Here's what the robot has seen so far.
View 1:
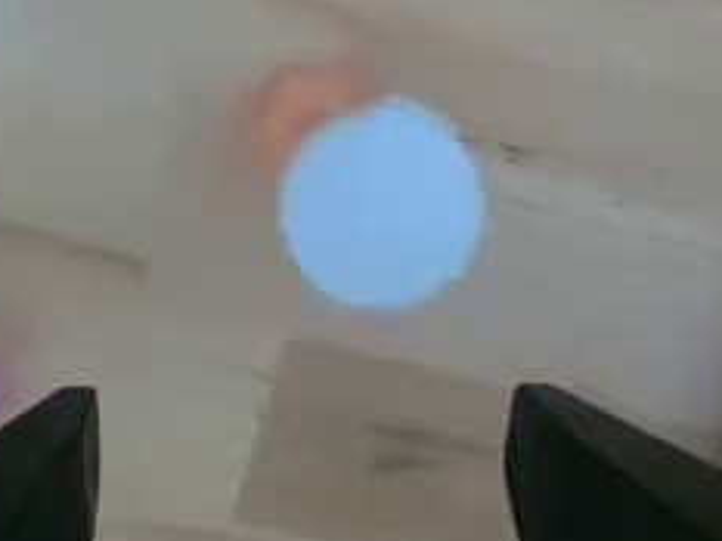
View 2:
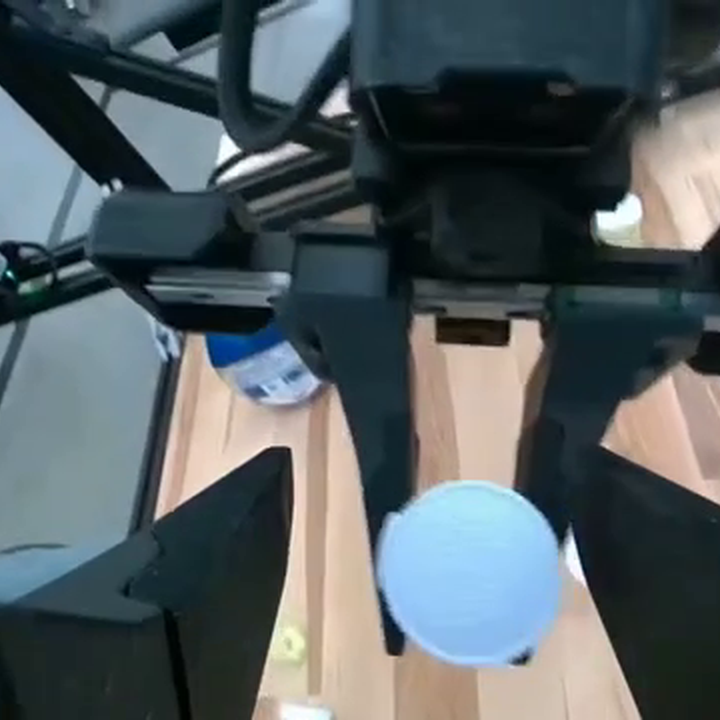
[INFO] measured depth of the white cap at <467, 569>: 9.8 centimetres
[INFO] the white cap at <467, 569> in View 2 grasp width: 2.7 centimetres
